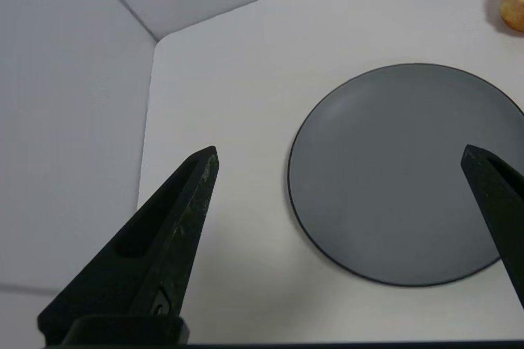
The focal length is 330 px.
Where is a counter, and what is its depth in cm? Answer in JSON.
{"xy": [232, 70], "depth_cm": 46.3}
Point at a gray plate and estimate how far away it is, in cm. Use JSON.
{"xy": [398, 132], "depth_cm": 33.7}
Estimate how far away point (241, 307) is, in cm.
31.7
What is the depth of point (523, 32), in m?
0.352
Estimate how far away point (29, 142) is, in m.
0.312
